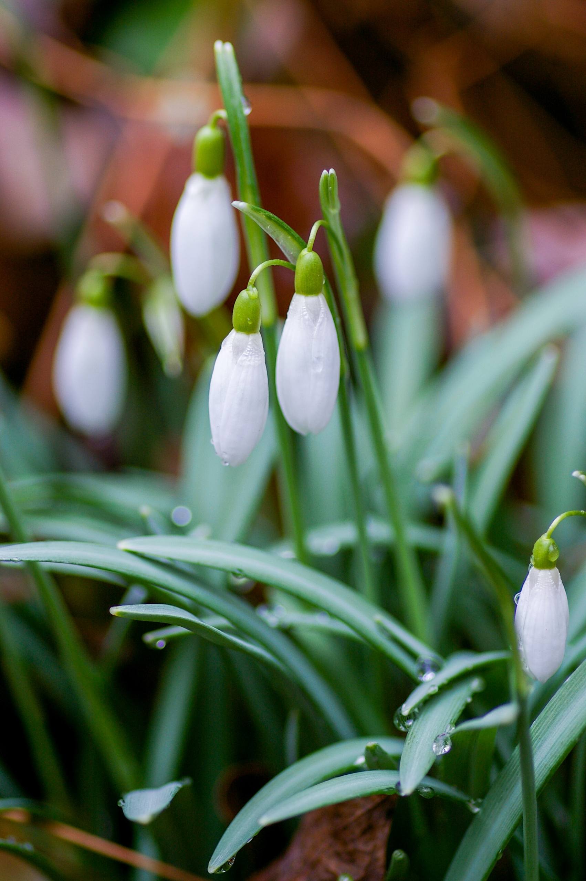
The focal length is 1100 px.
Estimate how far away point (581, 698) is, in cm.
11.8
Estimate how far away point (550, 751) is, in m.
0.12
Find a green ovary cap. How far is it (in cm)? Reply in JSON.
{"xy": [209, 151], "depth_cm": 13.6}
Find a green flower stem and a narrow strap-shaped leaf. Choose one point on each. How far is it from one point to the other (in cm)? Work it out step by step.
Green flower stem: at (257, 258), depth ≈ 13.4 cm
Narrow strap-shaped leaf: at (293, 586), depth ≈ 12.8 cm
Offset in the image plane ≈ 3.9 cm
Depth offset = 13.4 - 12.8 = 0.6 cm
Straight-line distance = √(offset in the image plane² + depth offset²) = √(3.9² + 0.6²) = 3.9 cm
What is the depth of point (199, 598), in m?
0.13
